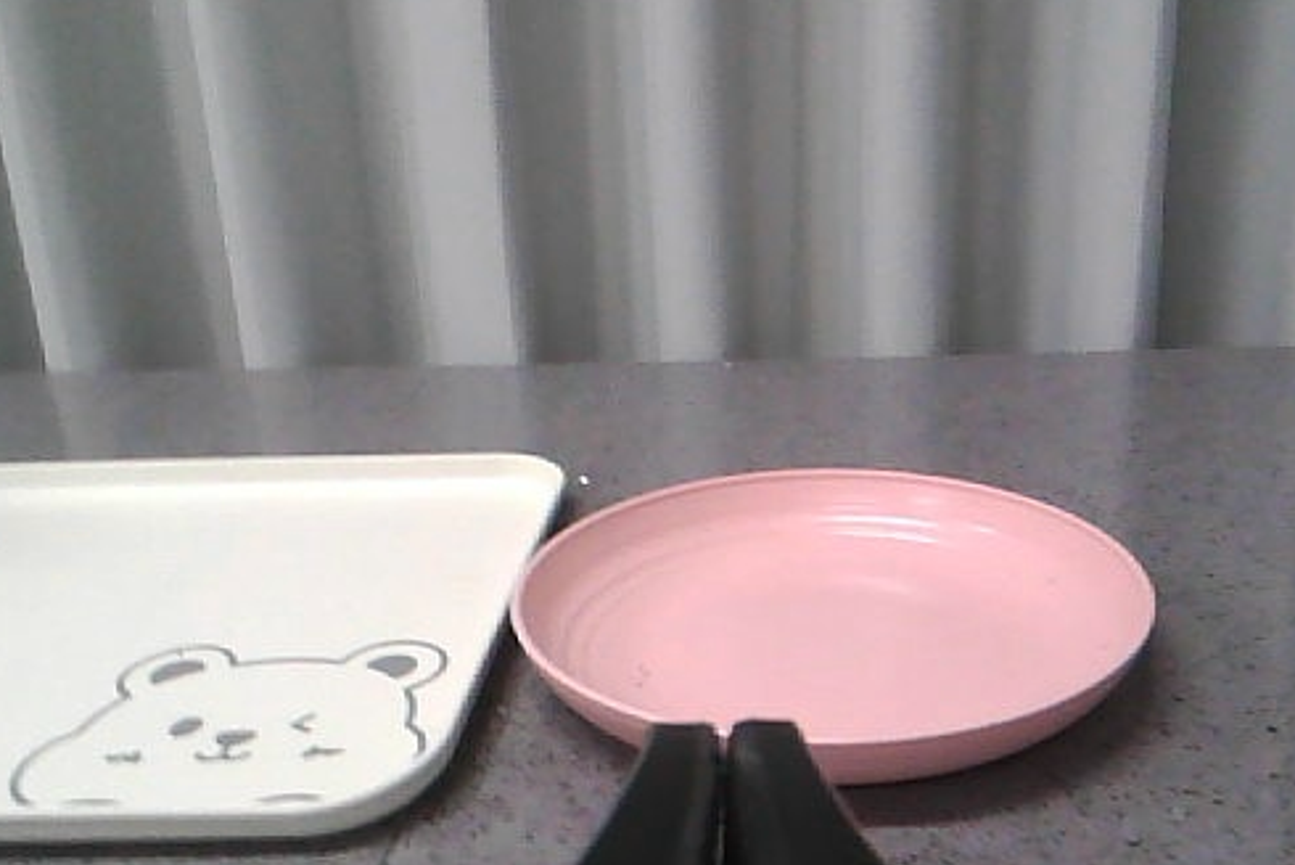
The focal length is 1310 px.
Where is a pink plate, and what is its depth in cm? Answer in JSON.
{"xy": [918, 617], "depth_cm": 43.0}
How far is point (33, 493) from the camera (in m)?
0.581
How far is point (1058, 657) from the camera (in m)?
0.393
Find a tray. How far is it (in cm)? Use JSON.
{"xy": [136, 649], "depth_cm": 43.5}
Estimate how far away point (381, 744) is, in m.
0.373
